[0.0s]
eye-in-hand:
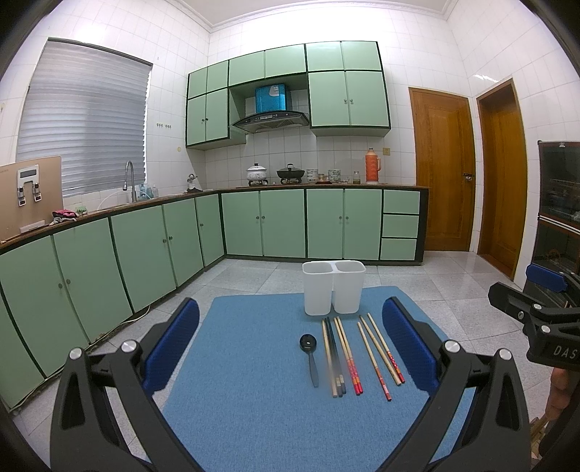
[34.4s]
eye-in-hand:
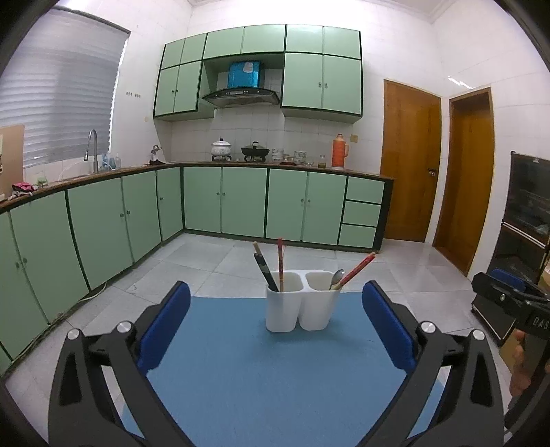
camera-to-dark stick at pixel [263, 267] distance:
338 mm
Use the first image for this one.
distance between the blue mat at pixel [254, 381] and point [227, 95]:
2650 mm
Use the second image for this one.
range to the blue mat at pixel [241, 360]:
339 mm
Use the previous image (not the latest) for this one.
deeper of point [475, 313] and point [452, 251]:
point [452, 251]
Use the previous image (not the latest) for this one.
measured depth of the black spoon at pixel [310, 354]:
399 mm
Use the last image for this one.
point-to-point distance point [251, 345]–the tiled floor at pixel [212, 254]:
1536 mm
